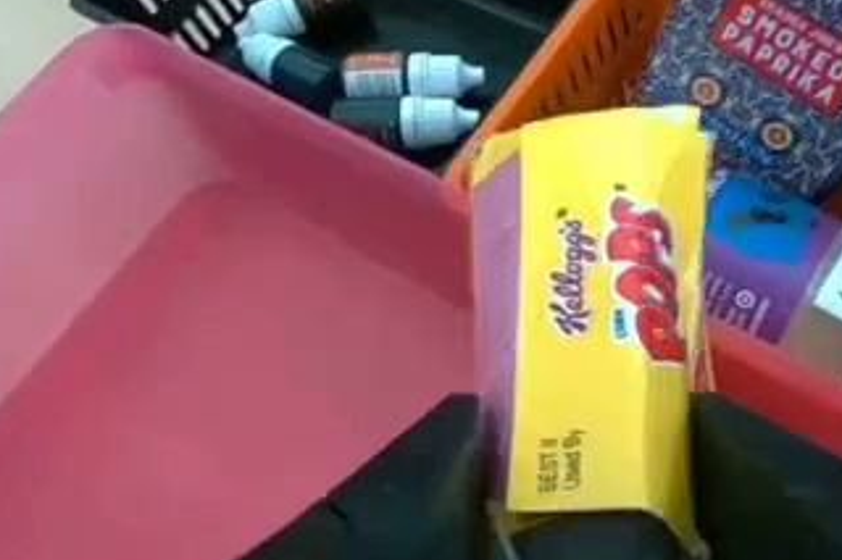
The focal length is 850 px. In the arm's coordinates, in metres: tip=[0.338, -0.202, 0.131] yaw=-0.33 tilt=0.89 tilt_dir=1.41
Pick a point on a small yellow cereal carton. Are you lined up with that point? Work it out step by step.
Small yellow cereal carton: at (593, 316)
Where the gripper would land, going straight down: (580, 424)
Error right in the image ≈ 0.004 m
Error up in the image ≈ 0.007 m
Image right, in the arm's axes = (cos(yaw), sin(yaw)) = (cos(-0.33), sin(-0.33)) = (0.946, -0.324)
Image up, in the arm's axes = (-sin(yaw), cos(yaw)) = (0.324, 0.946)
Move = error right × image right + error up × image up = 0.004 × (0.946, -0.324) + 0.007 × (0.324, 0.946) = (0.006, 0.005) m
Target = tip + move = (0.338, -0.202) + (0.006, 0.005) = (0.344, -0.197) m
Length of the move = √(0.006² + 0.005²) = 0.008 m
Lined up (within 0.02 m)? 0.008 < 0.02, so yes
